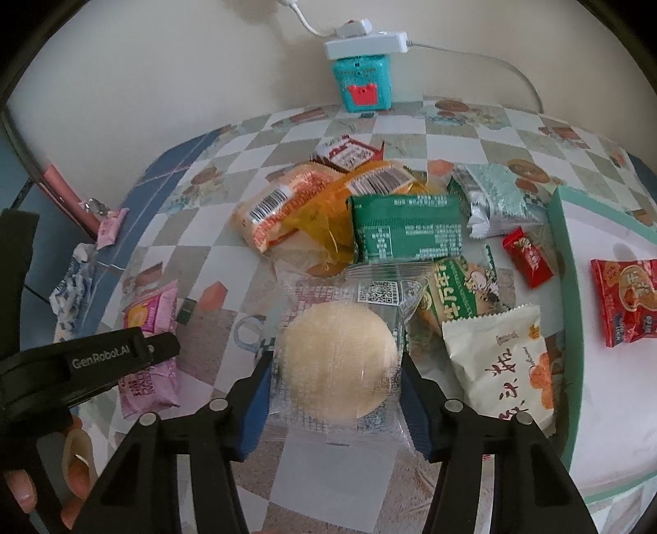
**Of the two, the round pale bun near (339, 361) and the teal box near (364, 84), which one is farther back?**
The teal box, it's more distant.

**Of the two, the silver-green packet near (492, 201) and point (381, 286), which one is farther back?**
The silver-green packet near (492, 201), it's more distant.

**Of the two, the green packet near (407, 234) and point (151, 196), which one is farther back?**
Point (151, 196), it's more distant.

**Of the two, point (325, 77) and the orange packet near (328, 222), which one is farther back?**
Point (325, 77), it's more distant.

**Of the two, point (369, 135) and point (485, 216), which one is farther back?**
Point (369, 135), it's more distant.

**Of the two, point (448, 378) and point (333, 198), which one is farther back?**
Point (333, 198), it's more distant.

**Tell me the distance between the orange packet near (328, 222) and the green packet near (407, 234).**
About 0.050 metres apart.

